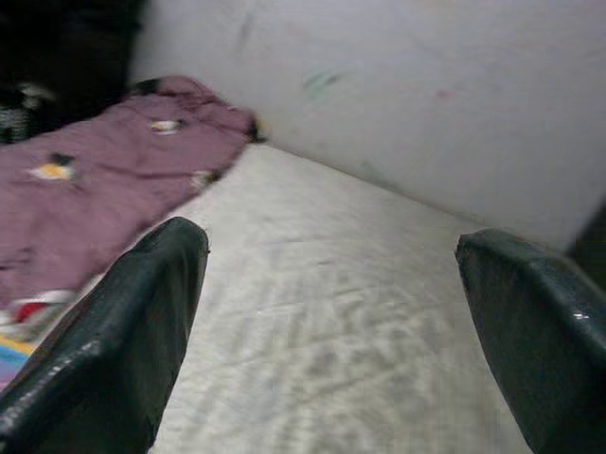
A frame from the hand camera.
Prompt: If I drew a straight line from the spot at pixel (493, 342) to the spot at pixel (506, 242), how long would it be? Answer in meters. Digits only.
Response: 0.023

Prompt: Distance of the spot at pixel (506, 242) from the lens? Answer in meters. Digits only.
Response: 0.085

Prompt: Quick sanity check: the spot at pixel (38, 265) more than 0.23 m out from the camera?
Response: yes

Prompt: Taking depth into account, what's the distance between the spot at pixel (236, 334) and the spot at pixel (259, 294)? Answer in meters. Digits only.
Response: 0.111

